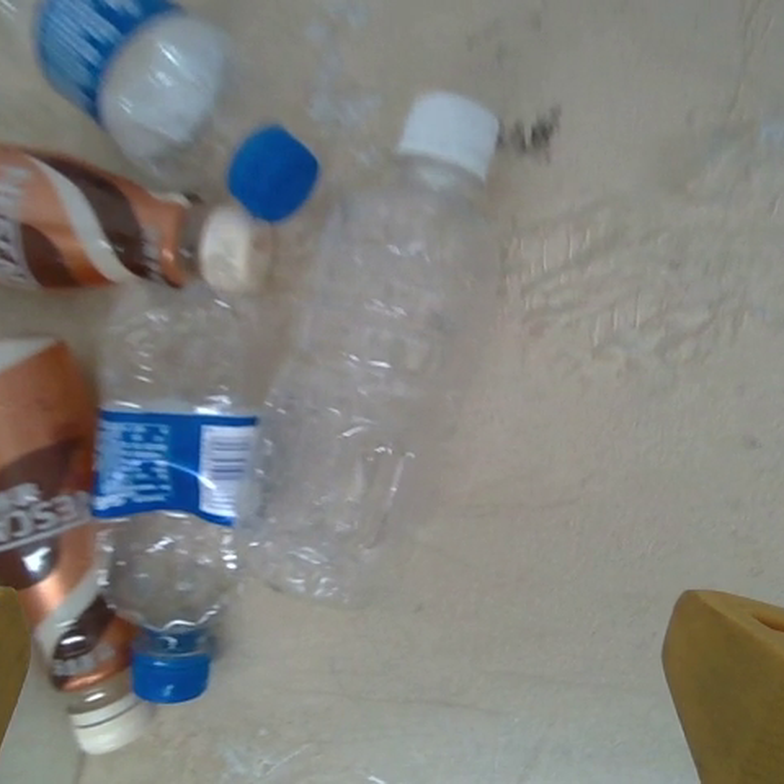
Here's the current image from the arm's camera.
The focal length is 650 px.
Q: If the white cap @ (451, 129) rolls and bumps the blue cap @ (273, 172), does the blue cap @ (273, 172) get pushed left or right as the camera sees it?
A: Left.
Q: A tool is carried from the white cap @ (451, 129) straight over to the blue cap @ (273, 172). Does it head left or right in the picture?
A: Left.
